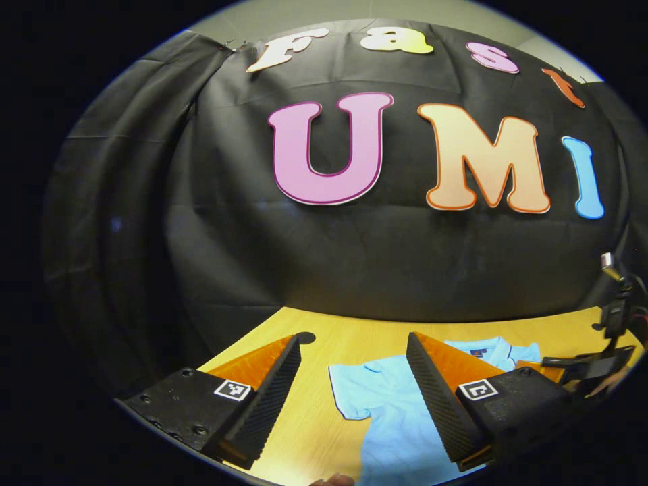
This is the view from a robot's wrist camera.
**Question:** Find the depth of the spot at (248, 189). I need it in meters. Number only.
**Answer:** 0.517

**Question:** How far is the spot at (298, 326) from where the picture was taken, in meters? Number only.
**Answer:** 0.474

**Question:** Distance of the spot at (371, 92) from the lens, in meters? Number only.
**Answer:** 0.394

**Question:** Can you tell how far the spot at (326, 168) is from the camera, in meters? Number only.
**Answer:** 0.451

**Question:** the depth at the spot at (507, 227), in meters? Number only.
**Answer:** 0.336

**Question:** closer one? the spot at (206, 138) / the spot at (421, 133)
**Answer:** spot at (421, 133)

**Question:** Estimate the true distance between the spot at (326, 168) and the spot at (298, 326). I need it in meters. Number only.
**Answer:** 0.414

